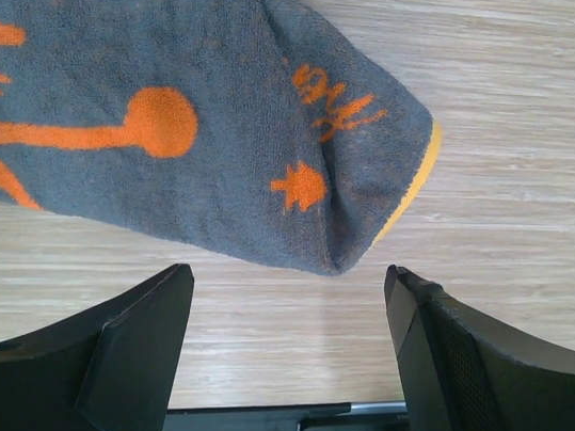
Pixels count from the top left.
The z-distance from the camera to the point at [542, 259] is 12 inches.
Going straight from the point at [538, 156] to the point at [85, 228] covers 12 inches.
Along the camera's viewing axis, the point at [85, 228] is 10 inches out.
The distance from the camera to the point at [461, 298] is 12 inches.
